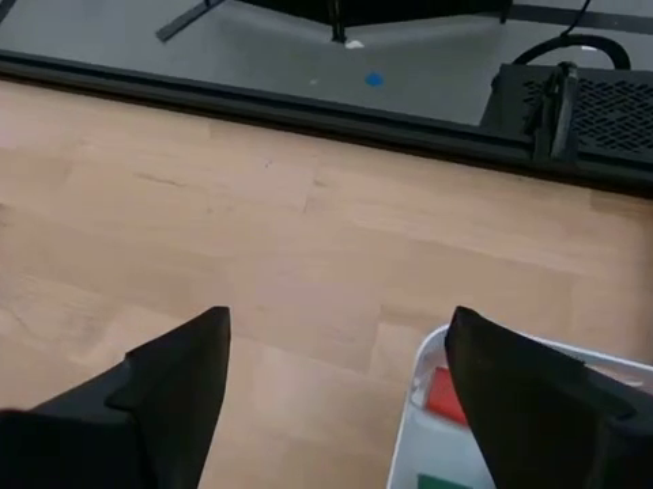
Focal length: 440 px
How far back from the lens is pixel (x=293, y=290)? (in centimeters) 29 cm.
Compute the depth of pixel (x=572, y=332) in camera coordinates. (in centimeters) 27 cm.
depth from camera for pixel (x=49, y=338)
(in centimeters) 29 cm.
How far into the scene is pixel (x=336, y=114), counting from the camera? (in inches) 13 in.
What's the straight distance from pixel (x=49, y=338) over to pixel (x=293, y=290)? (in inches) 7 in.
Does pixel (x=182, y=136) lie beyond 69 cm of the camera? No.
